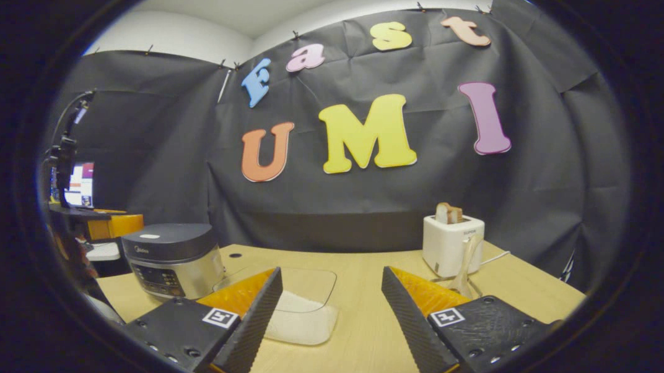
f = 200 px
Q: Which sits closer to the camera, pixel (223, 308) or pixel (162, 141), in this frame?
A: Pixel (223, 308) sits closer.
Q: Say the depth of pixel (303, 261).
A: Roughly 69.8 centimetres.
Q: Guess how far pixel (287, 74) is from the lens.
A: 95.6 centimetres.
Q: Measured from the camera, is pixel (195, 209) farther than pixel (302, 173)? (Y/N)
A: Y
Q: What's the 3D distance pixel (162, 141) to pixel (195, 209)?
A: Just about 52.6 centimetres.
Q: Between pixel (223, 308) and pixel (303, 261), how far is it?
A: approx 66.9 centimetres
